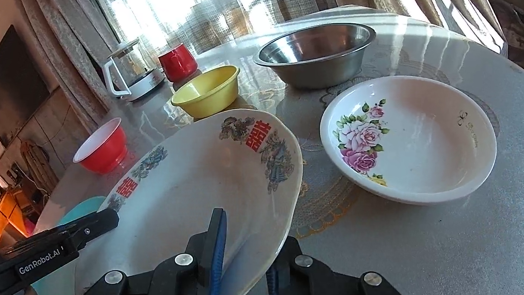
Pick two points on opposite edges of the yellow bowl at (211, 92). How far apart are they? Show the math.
Actual size ≈ 9.0 cm
Opposite edges: (183, 109), (237, 76)
Size in the image = √((237 - 183)² + (109 - 76)²) = 63 px
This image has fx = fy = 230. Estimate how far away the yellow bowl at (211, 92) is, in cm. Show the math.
Depth = focal length × actual size / size in the image = 230 × 9.0 / 63 = 32.9 cm
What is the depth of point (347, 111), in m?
0.197
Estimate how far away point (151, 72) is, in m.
0.612
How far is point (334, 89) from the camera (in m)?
0.264
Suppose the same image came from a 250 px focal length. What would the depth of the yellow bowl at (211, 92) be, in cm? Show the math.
Depth = focal length × actual size / size in the image = 250 × 9.0 / 63 = 35.7 cm
